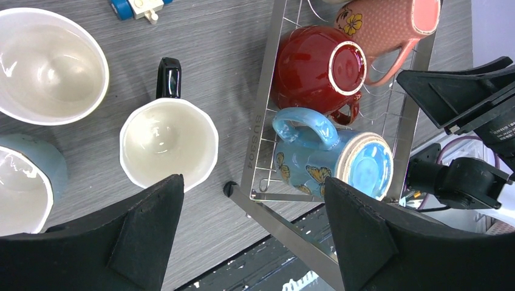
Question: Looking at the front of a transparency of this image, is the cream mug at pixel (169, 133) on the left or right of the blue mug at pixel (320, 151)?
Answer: left

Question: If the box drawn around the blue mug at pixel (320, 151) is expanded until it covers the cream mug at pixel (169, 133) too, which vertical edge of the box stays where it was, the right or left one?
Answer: right

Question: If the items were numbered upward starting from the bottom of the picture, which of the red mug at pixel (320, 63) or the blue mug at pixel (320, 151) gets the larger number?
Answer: the red mug

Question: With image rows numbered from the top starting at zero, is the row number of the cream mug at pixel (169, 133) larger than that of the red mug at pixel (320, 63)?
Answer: yes

